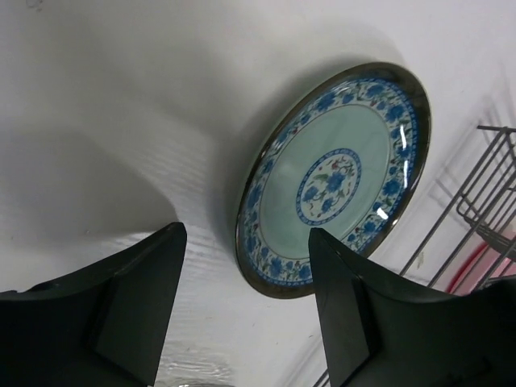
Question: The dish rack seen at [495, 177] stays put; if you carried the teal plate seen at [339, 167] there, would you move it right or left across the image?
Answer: Right.

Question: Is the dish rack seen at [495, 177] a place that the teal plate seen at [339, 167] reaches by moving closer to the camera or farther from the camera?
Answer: Farther.

